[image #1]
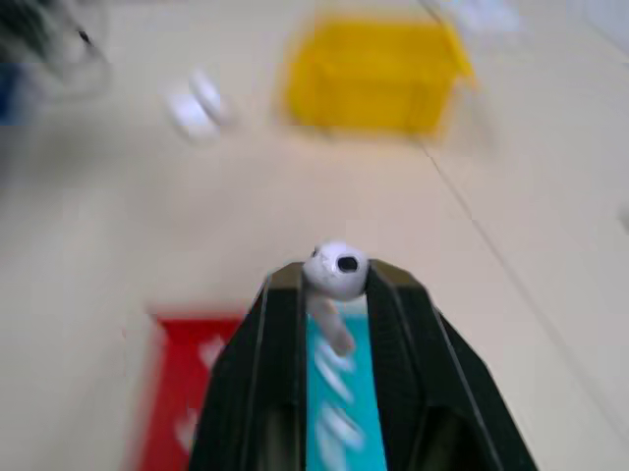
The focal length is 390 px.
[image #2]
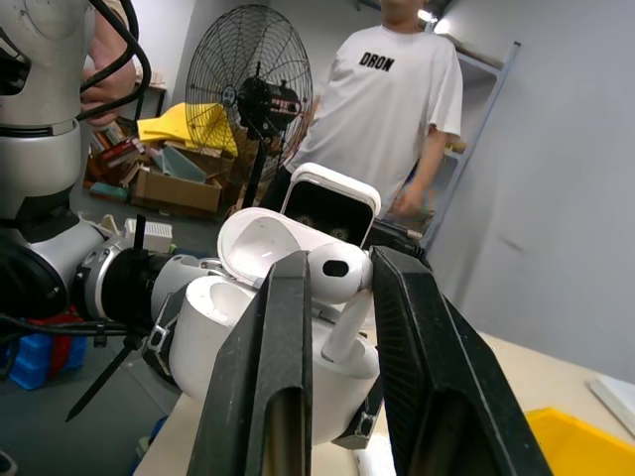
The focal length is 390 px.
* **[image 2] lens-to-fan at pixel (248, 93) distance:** 46.3 inches.
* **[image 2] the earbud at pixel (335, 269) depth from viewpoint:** 3.9 inches.
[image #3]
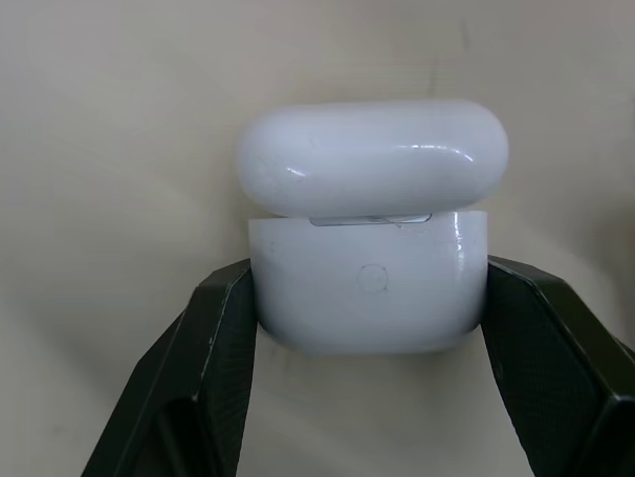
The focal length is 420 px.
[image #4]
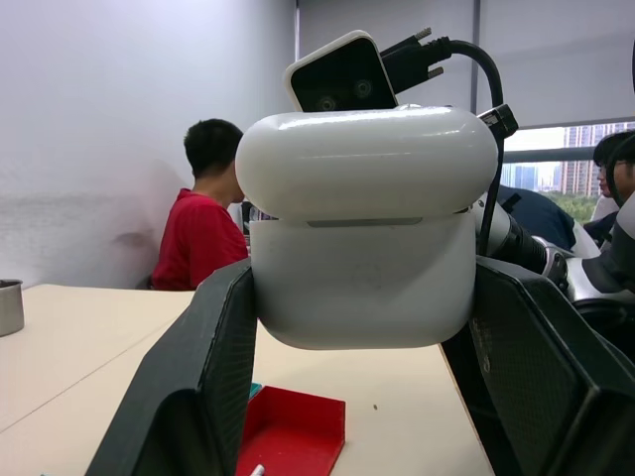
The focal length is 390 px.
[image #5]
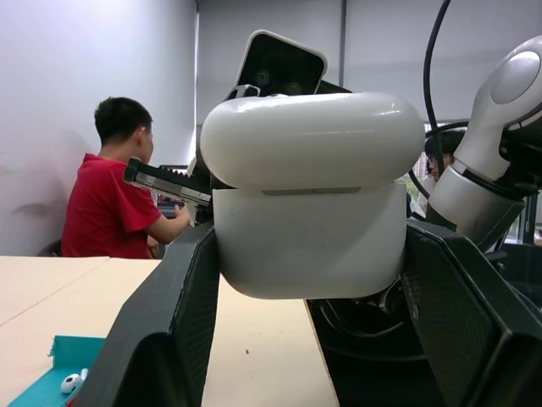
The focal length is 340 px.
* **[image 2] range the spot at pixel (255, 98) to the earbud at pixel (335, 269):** 46.4 inches.
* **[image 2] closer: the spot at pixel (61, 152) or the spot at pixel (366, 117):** The spot at pixel (61, 152).
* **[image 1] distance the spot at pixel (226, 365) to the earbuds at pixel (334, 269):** 1.5 inches.
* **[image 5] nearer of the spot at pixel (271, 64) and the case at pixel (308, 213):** The case at pixel (308, 213).
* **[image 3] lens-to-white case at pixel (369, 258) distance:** 3.2 inches.
